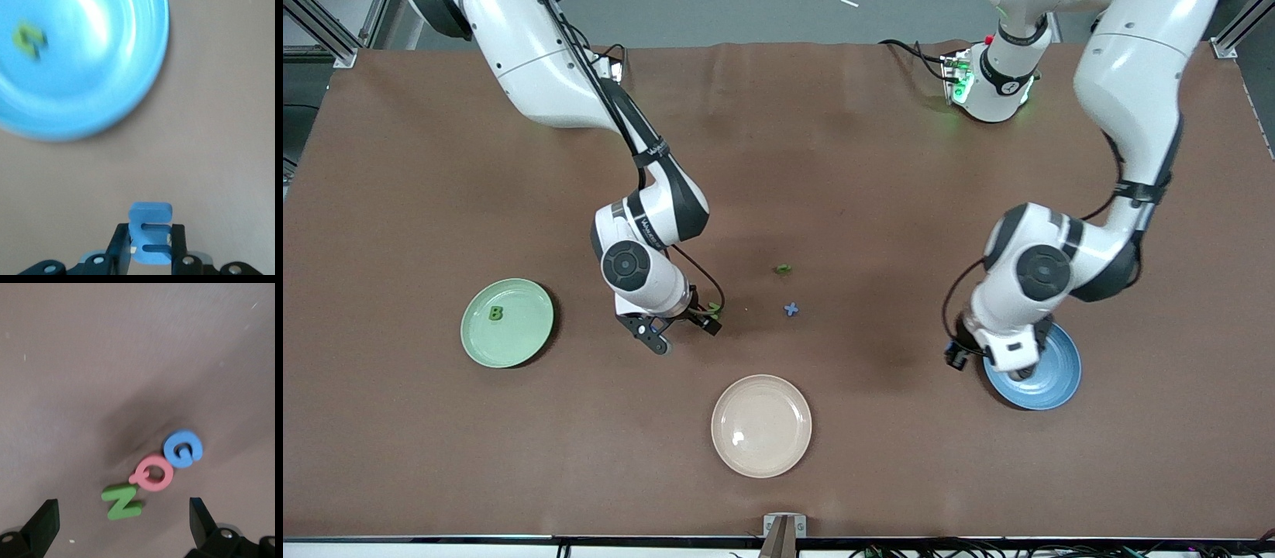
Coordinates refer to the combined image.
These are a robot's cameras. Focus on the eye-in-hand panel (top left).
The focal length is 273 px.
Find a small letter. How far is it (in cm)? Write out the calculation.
Location: (28, 38)
Endpoints: (21, 51), (35, 27)
Span in the image = sqrt((35 - 21)^2 + (51 - 27)^2) = 28 px
Real span: about 2.5 cm
Distance from the camera = focal length * real span / span in the image = 273 * 2.5 / 28 = 24.4 cm
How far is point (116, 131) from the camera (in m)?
0.260
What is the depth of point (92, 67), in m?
0.246
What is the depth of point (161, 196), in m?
0.270
